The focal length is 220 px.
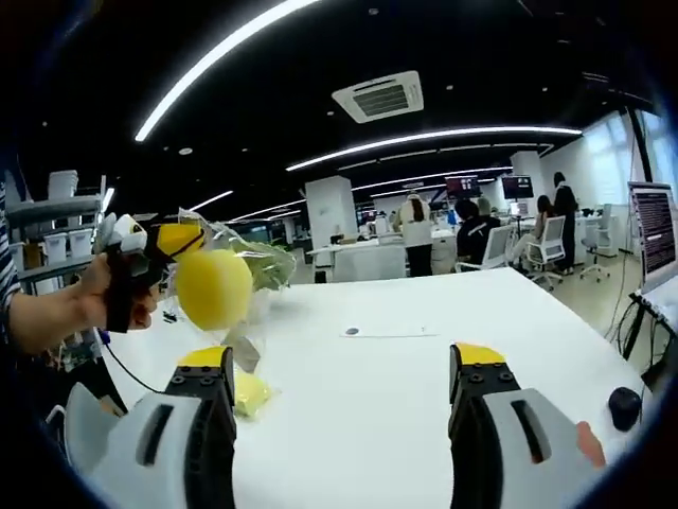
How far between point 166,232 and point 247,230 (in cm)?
495.9

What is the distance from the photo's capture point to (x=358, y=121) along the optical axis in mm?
2515

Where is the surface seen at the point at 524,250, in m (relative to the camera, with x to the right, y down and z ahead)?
(2.372, 0.001, 2.166)

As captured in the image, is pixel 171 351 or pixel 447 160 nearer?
pixel 171 351

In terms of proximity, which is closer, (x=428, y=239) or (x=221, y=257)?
(x=221, y=257)

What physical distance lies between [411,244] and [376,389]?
2451 millimetres

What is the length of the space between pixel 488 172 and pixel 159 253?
6.413 m

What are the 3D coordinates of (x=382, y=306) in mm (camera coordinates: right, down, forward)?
(152, 205, 787)

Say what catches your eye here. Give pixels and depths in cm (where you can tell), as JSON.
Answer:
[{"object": "monitor", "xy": [655, 239]}, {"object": "white table", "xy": [402, 414], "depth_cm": 28.5}, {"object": "black mouse", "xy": [626, 407]}, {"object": "rounded yellow silicone block", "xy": [213, 287], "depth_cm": 15.6}]

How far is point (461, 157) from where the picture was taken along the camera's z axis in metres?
4.746

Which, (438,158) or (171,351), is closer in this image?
(171,351)

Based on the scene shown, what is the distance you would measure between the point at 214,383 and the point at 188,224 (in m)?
0.172

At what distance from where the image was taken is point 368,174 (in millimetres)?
5283

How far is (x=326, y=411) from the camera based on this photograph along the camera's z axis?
1.048 ft

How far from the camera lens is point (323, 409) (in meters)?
0.326

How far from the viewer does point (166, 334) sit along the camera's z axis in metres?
0.697

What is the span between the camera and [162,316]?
95.1 centimetres

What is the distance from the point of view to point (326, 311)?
84.0 cm
